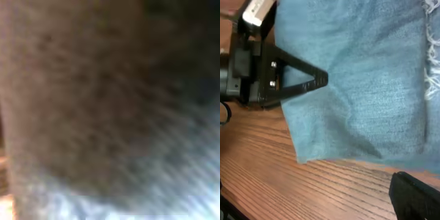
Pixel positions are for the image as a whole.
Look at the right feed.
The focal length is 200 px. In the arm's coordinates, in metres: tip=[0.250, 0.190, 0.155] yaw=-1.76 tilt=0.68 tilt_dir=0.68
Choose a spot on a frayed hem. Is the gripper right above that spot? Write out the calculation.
Frayed hem: at (432, 68)
Spot straight below the gripper: (375, 139)
Gap right in the image ≈ 0.054 m
Gap up in the image ≈ 0.078 m
Image right, in the arm's axes = (cos(yaw), sin(yaw)) = (cos(-1.76), sin(-1.76)) = (-0.188, -0.982)
Image up, in the arm's axes = (-sin(yaw), cos(yaw)) = (0.982, -0.188)
Move = gap right · image right + gap up · image up = 0.054 · (-0.188, -0.982) + 0.078 · (0.982, -0.188) = (0.066, -0.068) m
New position = tip + move = (0.250, 0.190) + (0.066, -0.068) = (0.316, 0.122) m
Length of the move = √(0.066² + (-0.068)²) = 0.095 m
Lined up (within 0.02 m)? 0.095 ≥ 0.02, so no
